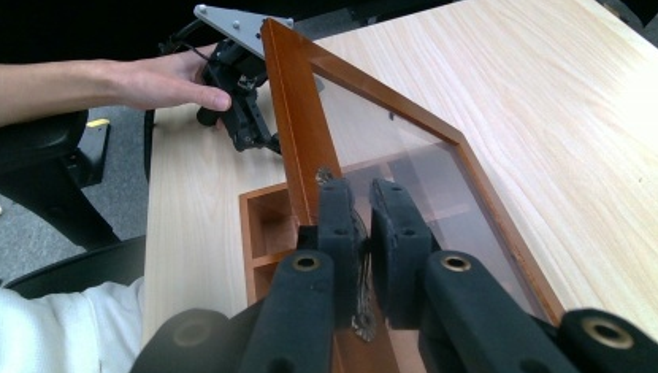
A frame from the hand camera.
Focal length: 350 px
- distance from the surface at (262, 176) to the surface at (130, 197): 103.5 centimetres
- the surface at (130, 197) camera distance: 120.0 centimetres
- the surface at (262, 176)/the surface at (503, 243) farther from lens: the surface at (262, 176)
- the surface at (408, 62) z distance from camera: 44.0 centimetres
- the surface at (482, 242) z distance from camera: 25.2 centimetres
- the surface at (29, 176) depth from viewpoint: 40.3 centimetres
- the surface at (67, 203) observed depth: 46.4 centimetres
